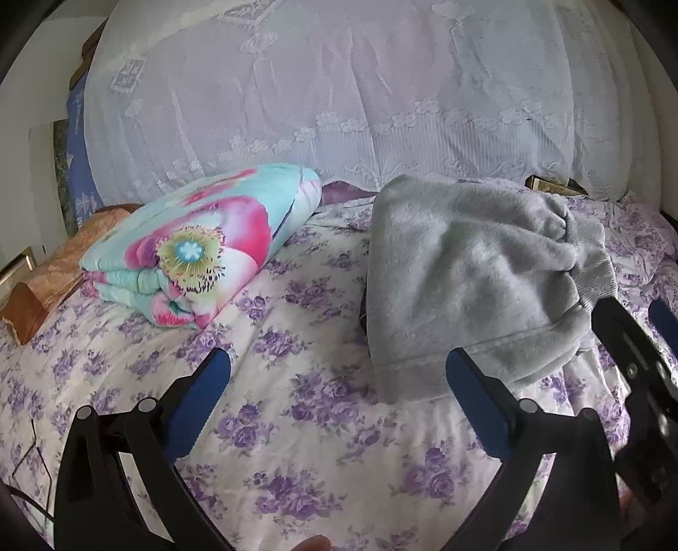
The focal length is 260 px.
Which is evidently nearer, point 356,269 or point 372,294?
point 372,294

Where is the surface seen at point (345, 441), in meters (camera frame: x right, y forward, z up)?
(0.008, 0.176, -0.127)

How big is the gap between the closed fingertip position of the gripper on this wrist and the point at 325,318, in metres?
0.168

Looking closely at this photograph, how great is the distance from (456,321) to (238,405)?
193 mm

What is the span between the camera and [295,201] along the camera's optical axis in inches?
17.49

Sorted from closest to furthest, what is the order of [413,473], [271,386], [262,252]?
1. [413,473]
2. [271,386]
3. [262,252]

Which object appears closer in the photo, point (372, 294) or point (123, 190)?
point (372, 294)

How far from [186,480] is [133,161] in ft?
2.776

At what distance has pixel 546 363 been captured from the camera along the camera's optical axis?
14.0 cm

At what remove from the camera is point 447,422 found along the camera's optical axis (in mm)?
179

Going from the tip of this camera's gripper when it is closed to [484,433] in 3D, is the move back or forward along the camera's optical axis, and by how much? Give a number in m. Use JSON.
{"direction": "back", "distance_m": 0.064}

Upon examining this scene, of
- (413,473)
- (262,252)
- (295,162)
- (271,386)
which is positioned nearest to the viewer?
(413,473)

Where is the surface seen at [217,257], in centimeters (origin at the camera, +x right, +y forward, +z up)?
(-13.7, 28.1, 2.6)

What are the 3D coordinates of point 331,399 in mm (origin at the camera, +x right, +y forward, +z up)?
(-3, 209, -104)

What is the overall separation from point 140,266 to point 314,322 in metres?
0.238

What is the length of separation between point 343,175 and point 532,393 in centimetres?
53.5

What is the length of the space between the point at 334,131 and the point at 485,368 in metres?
0.518

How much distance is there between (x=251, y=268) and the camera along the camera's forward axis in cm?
34.1

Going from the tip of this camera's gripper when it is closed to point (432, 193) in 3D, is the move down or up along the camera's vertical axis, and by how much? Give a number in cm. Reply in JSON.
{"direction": "up", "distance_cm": 11.5}

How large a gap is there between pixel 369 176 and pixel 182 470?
58.5 centimetres

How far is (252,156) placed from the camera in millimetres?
549

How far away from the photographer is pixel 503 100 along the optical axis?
1.135 ft

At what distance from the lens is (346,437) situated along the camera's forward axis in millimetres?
180

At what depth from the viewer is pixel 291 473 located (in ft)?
0.500

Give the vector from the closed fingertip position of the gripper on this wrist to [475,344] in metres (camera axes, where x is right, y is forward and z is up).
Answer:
(0.101, 0.034, -0.012)

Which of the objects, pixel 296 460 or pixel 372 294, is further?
pixel 372 294

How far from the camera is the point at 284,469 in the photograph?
15.4cm
